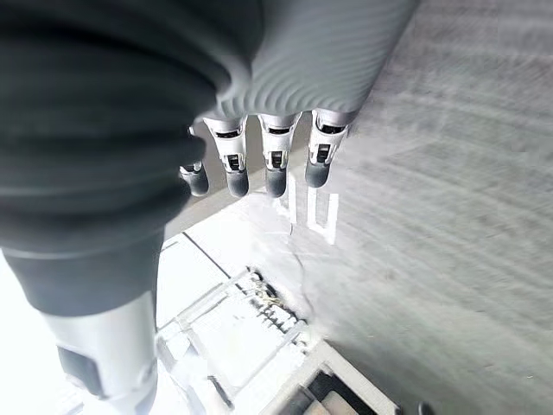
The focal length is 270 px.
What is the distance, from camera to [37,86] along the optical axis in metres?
0.037

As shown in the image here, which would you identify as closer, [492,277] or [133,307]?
[133,307]

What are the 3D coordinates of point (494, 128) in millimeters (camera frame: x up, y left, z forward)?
(200, -495, 583)

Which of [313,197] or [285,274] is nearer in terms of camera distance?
[313,197]

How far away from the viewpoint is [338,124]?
0.141 metres

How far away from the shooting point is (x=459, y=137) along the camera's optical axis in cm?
64.5

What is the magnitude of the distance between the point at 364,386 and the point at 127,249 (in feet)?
6.039

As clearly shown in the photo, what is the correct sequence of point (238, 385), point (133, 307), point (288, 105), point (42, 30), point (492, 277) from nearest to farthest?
point (42, 30) < point (133, 307) < point (288, 105) < point (492, 277) < point (238, 385)

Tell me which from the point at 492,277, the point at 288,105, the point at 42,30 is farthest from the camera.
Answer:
the point at 492,277

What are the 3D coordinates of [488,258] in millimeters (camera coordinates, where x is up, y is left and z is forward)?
(-97, -585, 710)

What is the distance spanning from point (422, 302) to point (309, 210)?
558mm

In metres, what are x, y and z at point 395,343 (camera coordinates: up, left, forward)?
(-0.524, -0.557, 1.163)

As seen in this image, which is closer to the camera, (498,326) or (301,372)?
(498,326)

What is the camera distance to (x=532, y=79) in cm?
49.8

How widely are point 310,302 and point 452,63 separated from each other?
1.332m

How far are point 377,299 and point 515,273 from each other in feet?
1.725

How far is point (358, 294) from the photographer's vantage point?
1.223 meters

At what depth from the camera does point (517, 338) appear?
29.12 inches

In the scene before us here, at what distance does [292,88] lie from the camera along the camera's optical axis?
7.7 centimetres

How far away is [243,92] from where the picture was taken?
0.232 feet

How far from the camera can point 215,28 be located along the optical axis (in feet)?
0.152

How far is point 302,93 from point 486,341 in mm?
1069

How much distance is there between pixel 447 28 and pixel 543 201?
41.8cm
